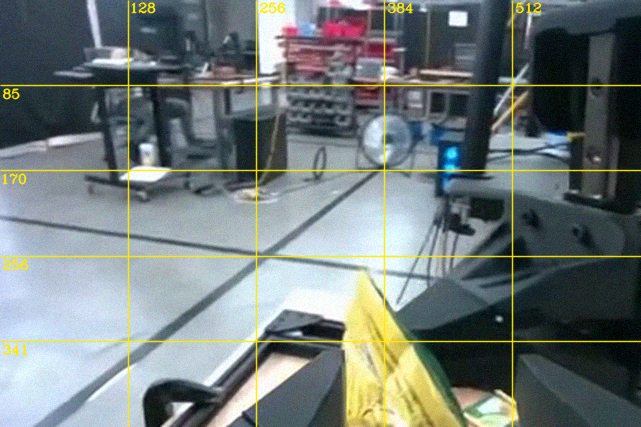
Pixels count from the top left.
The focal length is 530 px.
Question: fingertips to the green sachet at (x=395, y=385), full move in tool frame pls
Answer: Left 0.9 cm, down 1.8 cm, forward 2.6 cm.

